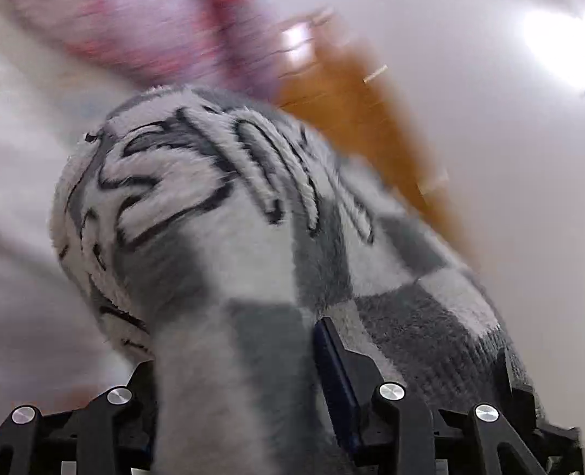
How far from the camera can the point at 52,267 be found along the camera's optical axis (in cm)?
23.3

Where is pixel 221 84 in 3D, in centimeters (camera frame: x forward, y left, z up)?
(62.0, 13.8, 31.6)

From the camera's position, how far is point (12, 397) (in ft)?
0.497

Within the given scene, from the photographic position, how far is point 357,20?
1.406 m

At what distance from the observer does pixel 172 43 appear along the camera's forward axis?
1.497ft

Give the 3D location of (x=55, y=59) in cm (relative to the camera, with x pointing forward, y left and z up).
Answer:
(29.0, 28.6, 23.0)

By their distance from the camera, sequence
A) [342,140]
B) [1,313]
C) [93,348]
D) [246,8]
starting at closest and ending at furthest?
[1,313]
[93,348]
[246,8]
[342,140]

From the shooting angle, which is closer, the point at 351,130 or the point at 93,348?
the point at 93,348

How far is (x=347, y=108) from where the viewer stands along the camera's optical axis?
3.703 feet

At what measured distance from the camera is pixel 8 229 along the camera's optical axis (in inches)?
7.68

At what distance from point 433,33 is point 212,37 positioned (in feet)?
4.013

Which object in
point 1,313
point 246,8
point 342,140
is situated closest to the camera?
point 1,313

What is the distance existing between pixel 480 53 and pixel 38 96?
5.071 ft

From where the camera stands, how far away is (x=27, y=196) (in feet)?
0.726

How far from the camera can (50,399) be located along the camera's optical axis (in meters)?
0.183

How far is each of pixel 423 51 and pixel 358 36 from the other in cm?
32.1

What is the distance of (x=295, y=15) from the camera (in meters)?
1.568

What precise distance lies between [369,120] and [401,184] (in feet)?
0.883

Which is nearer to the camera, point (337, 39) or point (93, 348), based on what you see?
point (93, 348)

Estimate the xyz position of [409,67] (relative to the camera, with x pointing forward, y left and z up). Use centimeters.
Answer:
(122.6, -51.6, 72.3)

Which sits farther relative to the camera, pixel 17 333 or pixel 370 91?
pixel 370 91

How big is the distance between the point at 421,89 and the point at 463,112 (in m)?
0.197

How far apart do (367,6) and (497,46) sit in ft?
2.342
